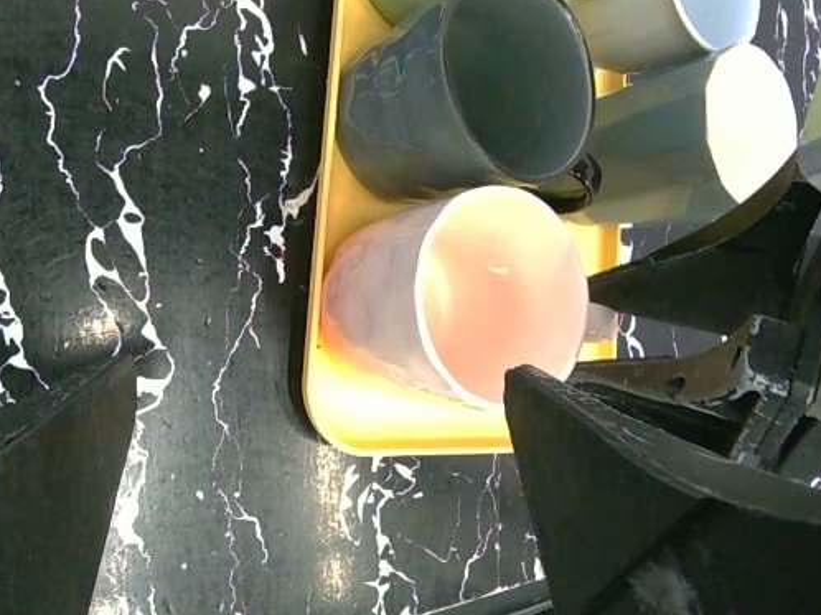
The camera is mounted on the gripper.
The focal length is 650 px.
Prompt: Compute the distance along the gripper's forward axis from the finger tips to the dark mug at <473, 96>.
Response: 21.2cm

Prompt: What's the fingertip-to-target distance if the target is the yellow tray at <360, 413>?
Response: 17.3cm

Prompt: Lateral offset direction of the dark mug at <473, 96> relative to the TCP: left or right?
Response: right

